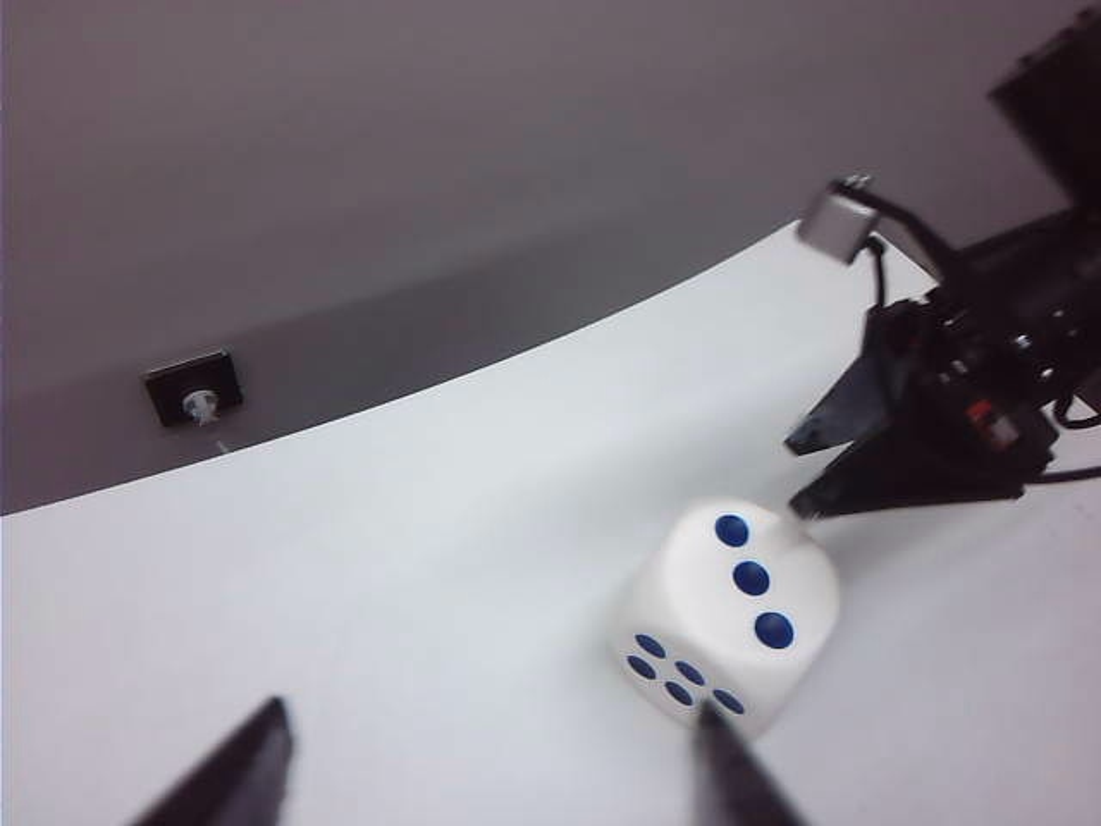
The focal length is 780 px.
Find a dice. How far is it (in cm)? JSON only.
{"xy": [731, 610], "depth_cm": 32.7}
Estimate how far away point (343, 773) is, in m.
0.345
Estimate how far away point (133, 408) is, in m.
0.813
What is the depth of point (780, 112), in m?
1.017
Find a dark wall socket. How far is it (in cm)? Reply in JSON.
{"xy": [195, 393], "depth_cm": 83.5}
